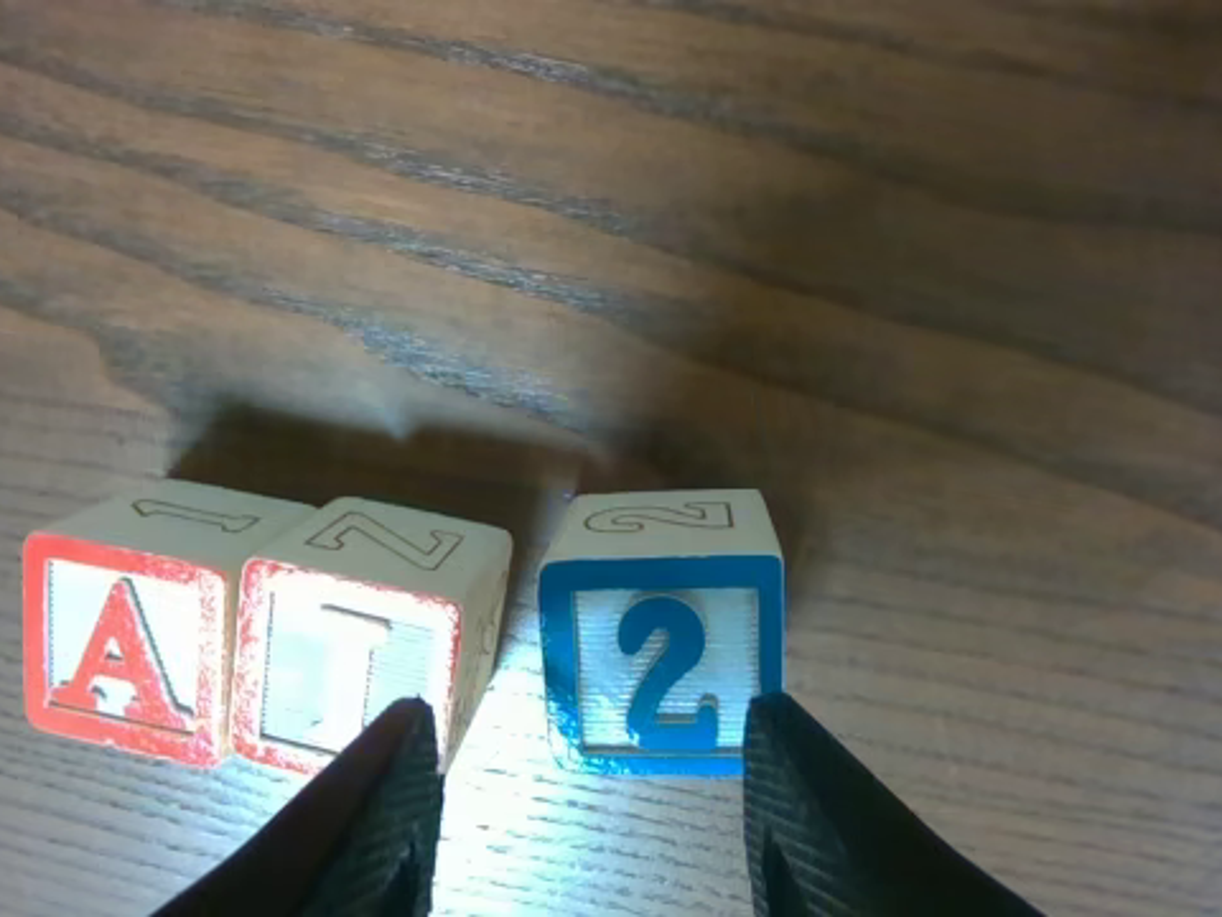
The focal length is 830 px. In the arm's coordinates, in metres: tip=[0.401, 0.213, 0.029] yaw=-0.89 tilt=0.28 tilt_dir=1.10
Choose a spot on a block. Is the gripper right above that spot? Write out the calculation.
Block: at (665, 574)
Going straight down, the gripper lands at: (587, 723)
Error right in the picture ≈ 0.009 m
Error up in the picture ≈ 0.019 m
Picture right, in the arm's axes = (cos(yaw), sin(yaw)) = (cos(-0.89), sin(-0.89)) = (0.629, -0.777)
Picture up, in the arm's axes = (-sin(yaw), cos(yaw)) = (0.777, 0.629)
Move = error right * picture right + error up * picture up = 0.009 * (0.629, -0.777) + 0.019 * (0.777, 0.629) = (0.020, 0.005) m
New position = tip + move = (0.401, 0.213) + (0.020, 0.005) = (0.421, 0.218) m
Length of the move = sqrt(0.020^2 + 0.005^2) = 0.021 m
Lined up (within 0.02 m)? 0.021 >= 0.02, so no
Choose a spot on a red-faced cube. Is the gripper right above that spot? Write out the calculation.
Red-faced cube: at (370, 622)
Going straight down, the gripper lands at: (587, 723)
Error right in the picture ≈ -0.028 m
Error up in the picture ≈ 0.011 m
Picture right, in the arm's axes = (cos(yaw), sin(yaw)) = (cos(-0.89), sin(-0.89)) = (0.629, -0.777)
Picture up, in the arm's axes = (-sin(yaw), cos(yaw)) = (0.777, 0.629)
Move = error right * picture right + error up * picture up = -0.028 * (0.629, -0.777) + 0.011 * (0.777, 0.629) = (-0.009, 0.029) m
New position = tip + move = (0.401, 0.213) + (-0.009, 0.029) = (0.392, 0.242) m
Length of the move = sqrt((-0.009)^2 + 0.029^2) = 0.030 m
Lined up (within 0.02 m)? 0.030 >= 0.02, so no
